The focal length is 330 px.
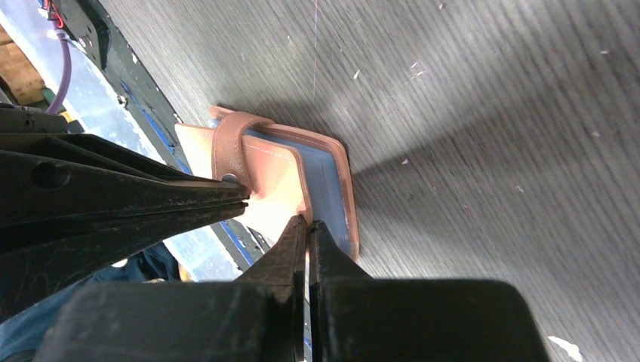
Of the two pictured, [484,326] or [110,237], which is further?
[110,237]

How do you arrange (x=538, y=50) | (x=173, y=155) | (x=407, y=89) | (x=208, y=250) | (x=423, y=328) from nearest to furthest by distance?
(x=423, y=328)
(x=538, y=50)
(x=407, y=89)
(x=173, y=155)
(x=208, y=250)

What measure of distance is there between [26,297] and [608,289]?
16.1cm

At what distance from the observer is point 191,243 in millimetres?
488

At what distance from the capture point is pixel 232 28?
144 millimetres

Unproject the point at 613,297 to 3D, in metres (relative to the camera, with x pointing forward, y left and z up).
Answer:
(0.089, -0.082, -0.031)

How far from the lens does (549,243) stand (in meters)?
0.094

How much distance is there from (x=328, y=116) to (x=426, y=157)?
1.71 inches

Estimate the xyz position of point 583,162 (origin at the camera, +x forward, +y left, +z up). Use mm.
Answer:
(77, -63, 5)

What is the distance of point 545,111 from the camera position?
0.077 meters

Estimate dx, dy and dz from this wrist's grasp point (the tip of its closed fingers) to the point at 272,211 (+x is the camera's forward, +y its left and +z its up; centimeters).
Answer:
(0.3, 1.7, 0.6)

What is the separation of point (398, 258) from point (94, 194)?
0.122 meters

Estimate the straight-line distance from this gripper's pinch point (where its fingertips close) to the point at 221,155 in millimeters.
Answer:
53

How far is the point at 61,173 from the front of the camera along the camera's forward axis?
9.5 centimetres

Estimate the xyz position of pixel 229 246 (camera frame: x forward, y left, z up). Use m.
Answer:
(0.336, 0.089, -0.063)

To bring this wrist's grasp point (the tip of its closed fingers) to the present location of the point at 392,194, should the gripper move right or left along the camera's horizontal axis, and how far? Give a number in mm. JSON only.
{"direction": "right", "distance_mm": 33}

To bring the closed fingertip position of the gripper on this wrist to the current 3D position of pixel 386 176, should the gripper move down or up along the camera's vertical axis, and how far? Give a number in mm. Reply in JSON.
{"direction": "up", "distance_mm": 21}

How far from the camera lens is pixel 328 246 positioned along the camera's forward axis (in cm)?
10.5

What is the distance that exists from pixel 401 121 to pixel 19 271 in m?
0.119

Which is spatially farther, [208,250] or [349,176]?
[208,250]

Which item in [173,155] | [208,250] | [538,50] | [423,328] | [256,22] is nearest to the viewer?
[423,328]

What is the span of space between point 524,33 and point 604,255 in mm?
61

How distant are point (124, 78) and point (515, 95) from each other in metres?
0.312

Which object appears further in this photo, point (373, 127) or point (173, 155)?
point (173, 155)

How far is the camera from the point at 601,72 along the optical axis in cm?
6.6

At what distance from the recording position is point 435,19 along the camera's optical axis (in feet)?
0.272

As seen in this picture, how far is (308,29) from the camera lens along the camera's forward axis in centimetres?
11.4
